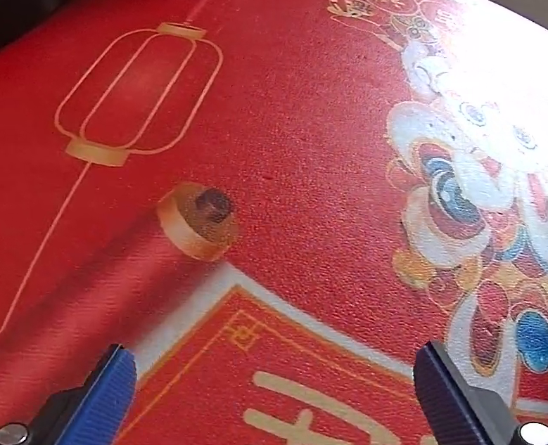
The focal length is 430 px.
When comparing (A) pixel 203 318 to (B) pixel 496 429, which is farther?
(A) pixel 203 318

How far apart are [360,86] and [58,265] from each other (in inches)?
9.54

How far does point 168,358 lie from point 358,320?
92mm

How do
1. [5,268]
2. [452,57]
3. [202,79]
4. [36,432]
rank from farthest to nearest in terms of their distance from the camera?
1. [452,57]
2. [202,79]
3. [5,268]
4. [36,432]

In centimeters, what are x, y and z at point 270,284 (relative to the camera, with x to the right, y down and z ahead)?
(-0.2, 3.0, 21.0)

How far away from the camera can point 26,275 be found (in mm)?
187

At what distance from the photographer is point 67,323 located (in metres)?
0.18

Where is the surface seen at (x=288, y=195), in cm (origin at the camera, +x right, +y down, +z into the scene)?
(0.8, -1.5, 24.2)

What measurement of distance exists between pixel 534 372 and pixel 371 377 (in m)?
0.10

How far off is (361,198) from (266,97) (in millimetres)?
98

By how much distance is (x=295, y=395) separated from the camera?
181 millimetres

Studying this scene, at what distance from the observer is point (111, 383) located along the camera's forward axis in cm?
9.6

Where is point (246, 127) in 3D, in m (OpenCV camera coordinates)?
(-0.017, -0.059, 0.266)

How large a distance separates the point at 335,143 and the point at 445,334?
0.14 meters

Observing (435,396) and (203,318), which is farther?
(203,318)

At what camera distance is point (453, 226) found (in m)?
0.25

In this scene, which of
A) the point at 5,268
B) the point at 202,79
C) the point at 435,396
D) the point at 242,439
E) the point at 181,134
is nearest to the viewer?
the point at 435,396

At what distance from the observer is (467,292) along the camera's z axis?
22.7cm

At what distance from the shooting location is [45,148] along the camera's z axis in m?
0.23

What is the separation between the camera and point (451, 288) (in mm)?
226

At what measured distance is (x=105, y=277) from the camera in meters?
0.20

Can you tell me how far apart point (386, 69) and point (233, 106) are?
14.3cm

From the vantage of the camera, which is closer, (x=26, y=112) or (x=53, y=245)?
(x=53, y=245)
